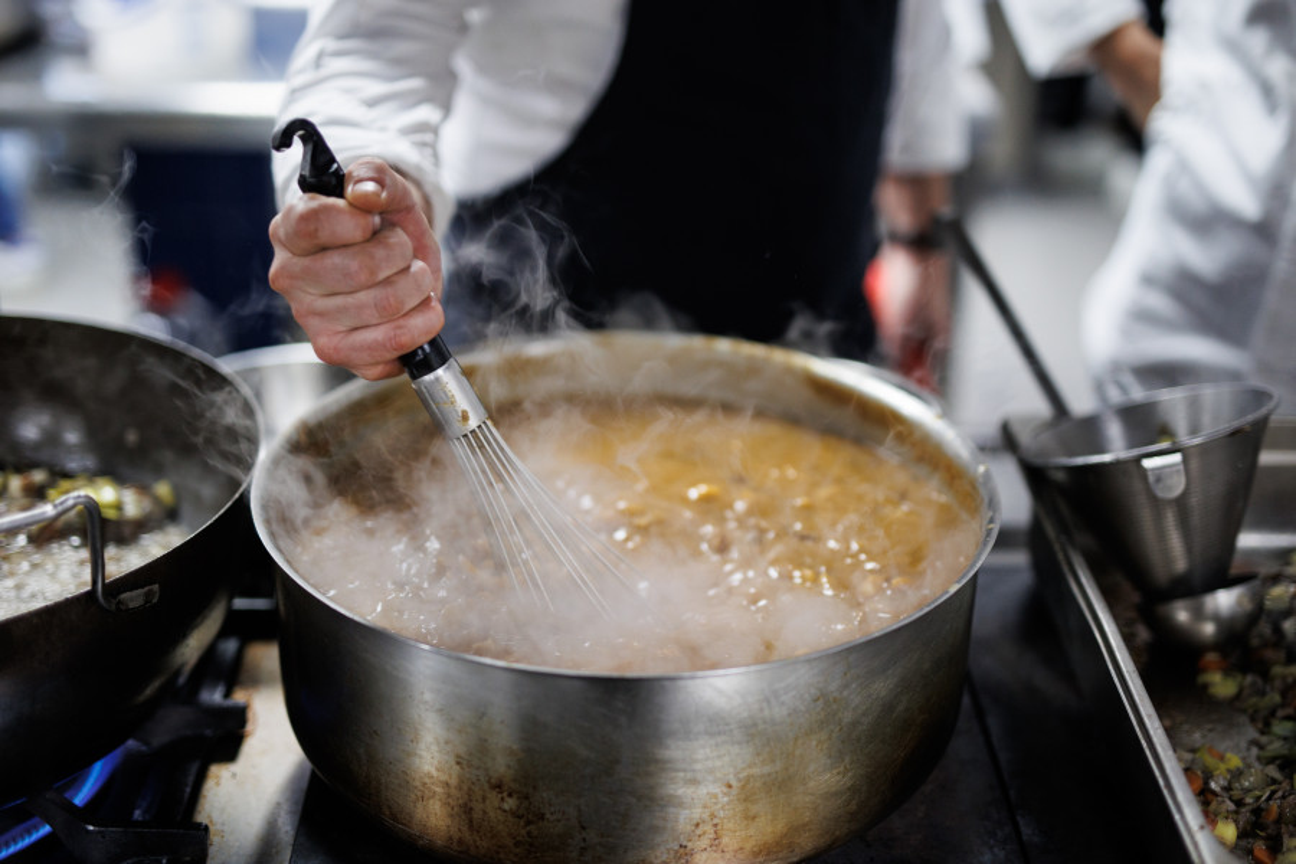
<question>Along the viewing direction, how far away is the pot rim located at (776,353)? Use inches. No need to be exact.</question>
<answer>approximately 41 inches</answer>
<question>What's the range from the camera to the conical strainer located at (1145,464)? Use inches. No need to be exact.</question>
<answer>approximately 34 inches</answer>
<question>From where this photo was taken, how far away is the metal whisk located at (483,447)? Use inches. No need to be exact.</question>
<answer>approximately 35 inches</answer>
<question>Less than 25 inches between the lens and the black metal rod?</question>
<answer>no</answer>
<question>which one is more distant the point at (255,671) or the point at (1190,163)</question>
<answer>the point at (1190,163)</answer>
